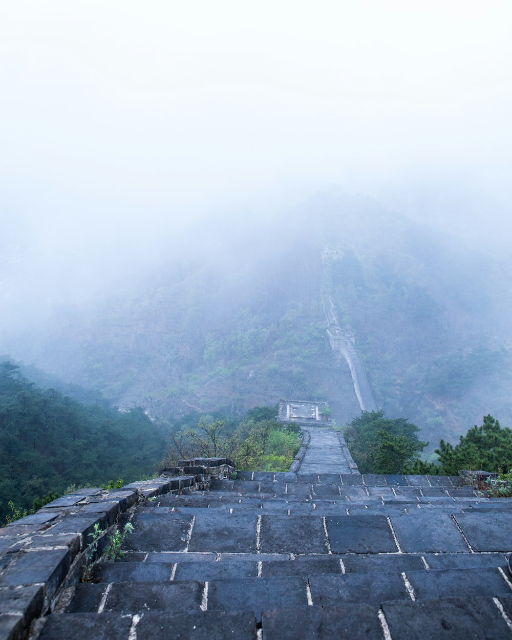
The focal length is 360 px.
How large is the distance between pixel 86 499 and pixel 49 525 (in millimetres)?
824

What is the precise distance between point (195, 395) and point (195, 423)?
66.6 ft

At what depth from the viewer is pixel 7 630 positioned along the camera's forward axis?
1633 mm

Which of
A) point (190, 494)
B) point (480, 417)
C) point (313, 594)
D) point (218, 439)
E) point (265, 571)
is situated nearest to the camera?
point (313, 594)

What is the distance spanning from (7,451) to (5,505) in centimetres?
548

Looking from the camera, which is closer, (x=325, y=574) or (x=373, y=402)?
(x=325, y=574)

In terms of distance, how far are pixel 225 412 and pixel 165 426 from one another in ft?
40.9

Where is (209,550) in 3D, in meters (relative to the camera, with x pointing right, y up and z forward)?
(-0.42, -2.07, 3.27)

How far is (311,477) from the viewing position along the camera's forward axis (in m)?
9.30

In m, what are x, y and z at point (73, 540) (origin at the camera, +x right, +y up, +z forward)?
(-1.30, -1.57, 2.59)

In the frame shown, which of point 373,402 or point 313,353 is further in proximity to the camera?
point 313,353

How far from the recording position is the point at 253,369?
2761 inches

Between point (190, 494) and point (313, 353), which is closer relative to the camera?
point (190, 494)

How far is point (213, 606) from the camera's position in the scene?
7.11ft

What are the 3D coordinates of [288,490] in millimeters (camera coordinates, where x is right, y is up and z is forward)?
(611, -3249, 6957)

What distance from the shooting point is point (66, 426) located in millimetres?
30312

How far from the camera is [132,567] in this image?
2.79 m

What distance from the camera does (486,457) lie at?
395 inches

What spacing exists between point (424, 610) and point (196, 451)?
16.2m

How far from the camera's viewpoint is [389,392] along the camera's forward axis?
64.4m

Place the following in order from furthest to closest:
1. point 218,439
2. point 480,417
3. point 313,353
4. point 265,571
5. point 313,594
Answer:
point 313,353 > point 480,417 > point 218,439 > point 265,571 > point 313,594

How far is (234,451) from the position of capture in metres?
16.0

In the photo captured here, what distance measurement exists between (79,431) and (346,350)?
5214cm
